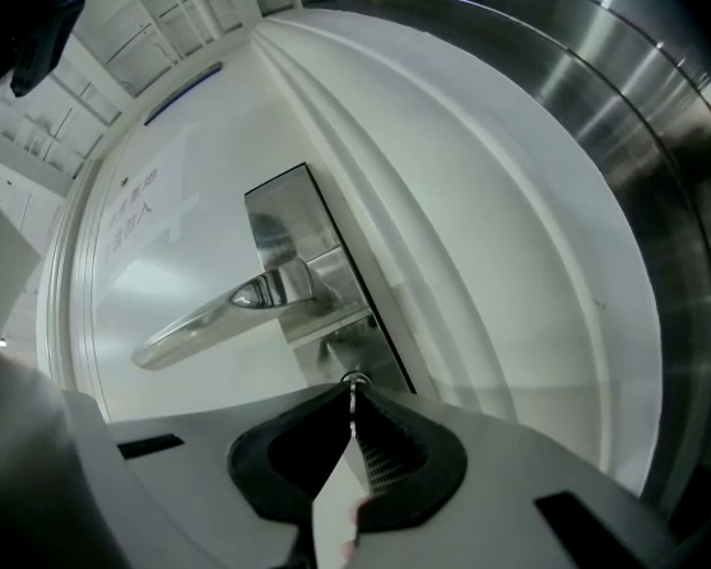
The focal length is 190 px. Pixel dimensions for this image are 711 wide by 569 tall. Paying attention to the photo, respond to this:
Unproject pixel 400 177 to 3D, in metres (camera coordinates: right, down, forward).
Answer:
(0.029, -0.070, 0.115)

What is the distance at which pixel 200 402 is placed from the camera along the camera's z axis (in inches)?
5.36

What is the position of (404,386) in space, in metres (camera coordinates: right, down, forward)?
(0.033, 0.067, 0.116)

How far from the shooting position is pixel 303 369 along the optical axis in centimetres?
12.8

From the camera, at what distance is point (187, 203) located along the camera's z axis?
18.0 cm

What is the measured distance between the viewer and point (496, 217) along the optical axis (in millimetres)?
94

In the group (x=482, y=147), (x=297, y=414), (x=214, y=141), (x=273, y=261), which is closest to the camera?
(x=297, y=414)

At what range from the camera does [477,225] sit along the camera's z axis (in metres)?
0.098

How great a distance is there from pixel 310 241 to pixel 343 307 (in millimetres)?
59

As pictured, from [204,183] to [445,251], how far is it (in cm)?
26.8

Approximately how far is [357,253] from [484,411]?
0.136 metres

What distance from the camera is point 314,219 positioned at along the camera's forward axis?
5.84 inches

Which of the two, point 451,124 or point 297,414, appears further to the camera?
point 451,124

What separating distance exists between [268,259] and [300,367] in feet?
0.292

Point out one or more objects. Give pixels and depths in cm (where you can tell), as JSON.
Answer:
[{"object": "lever handle", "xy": [229, 309], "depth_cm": 7.7}, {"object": "key", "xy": [352, 379]}, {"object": "steel lock plate", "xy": [307, 253], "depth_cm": 14.3}]

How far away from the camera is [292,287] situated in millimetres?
82

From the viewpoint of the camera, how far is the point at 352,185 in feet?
0.410

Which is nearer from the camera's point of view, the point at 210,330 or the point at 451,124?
the point at 210,330
